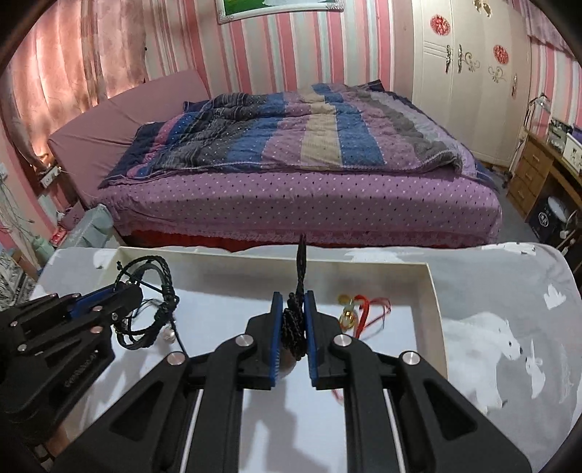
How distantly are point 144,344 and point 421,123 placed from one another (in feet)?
4.945

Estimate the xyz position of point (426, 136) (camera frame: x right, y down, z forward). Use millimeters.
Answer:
(680, -516, 897)

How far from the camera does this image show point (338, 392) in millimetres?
135

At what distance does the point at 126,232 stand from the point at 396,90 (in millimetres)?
2728

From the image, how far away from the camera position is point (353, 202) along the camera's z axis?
2.548 ft

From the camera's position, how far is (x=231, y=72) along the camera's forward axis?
6.580 feet

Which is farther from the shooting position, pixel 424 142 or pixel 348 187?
pixel 424 142

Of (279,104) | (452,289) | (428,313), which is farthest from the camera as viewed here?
(279,104)

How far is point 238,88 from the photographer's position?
2159mm

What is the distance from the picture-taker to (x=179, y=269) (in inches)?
7.97

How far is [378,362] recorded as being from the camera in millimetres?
60

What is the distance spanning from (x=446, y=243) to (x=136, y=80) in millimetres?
2470

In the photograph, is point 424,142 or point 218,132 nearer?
point 424,142

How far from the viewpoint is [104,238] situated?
93.3 centimetres

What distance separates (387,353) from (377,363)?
4.50 inches

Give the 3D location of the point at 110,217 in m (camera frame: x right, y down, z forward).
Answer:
(-1.021, -0.119, 0.956)

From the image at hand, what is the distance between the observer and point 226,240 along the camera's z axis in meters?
0.997

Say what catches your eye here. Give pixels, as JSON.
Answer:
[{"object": "black braided cord", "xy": [300, 269]}]
